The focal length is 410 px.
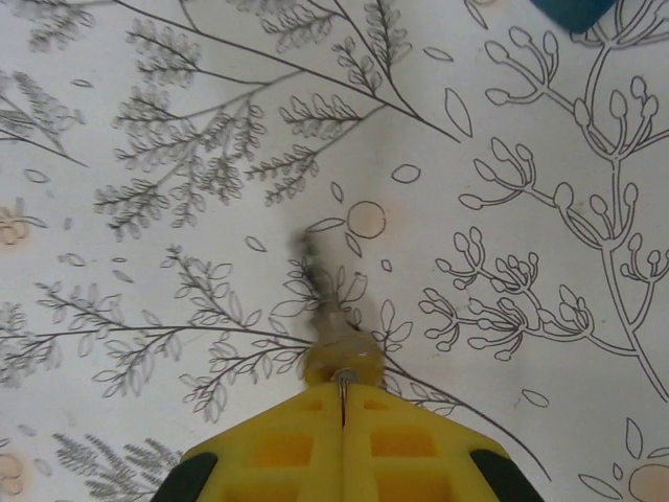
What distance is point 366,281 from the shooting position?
0.323 feet

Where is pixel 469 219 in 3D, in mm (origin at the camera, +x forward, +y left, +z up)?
(93, -30, 7)

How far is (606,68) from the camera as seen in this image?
0.085 m

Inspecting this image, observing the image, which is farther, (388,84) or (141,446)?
(141,446)

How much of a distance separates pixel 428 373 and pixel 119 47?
10.9 cm

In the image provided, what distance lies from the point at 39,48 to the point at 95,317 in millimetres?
69

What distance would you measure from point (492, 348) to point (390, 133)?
56 mm

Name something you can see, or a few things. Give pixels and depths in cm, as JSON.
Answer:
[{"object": "key", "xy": [329, 303], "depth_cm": 10.1}]

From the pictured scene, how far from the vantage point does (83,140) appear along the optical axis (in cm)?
10.2

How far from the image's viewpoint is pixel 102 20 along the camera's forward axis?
97 millimetres

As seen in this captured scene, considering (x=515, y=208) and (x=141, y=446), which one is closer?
(x=515, y=208)

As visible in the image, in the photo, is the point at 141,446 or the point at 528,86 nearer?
the point at 528,86

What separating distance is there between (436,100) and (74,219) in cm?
9.5

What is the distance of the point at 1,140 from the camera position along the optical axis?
0.345 feet

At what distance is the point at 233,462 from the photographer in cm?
6.1

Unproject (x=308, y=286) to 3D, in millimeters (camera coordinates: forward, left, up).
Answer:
(100, 7, -9)

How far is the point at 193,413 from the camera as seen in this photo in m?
0.110

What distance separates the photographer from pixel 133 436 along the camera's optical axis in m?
0.114
